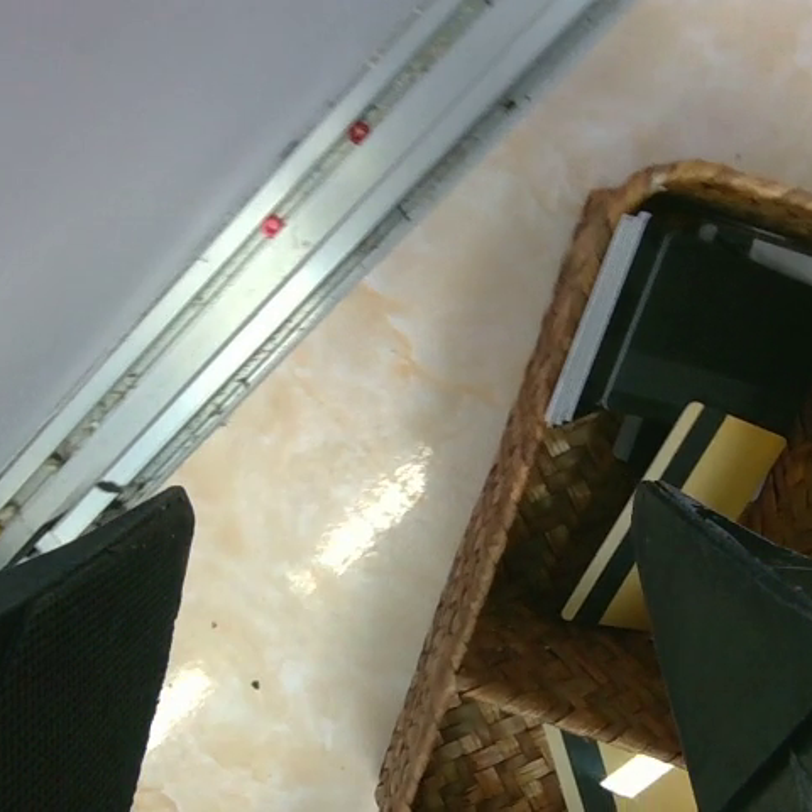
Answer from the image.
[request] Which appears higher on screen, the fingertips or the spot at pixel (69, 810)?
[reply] The fingertips
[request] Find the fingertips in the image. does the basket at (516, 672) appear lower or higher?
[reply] Lower
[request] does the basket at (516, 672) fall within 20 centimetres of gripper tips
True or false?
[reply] True
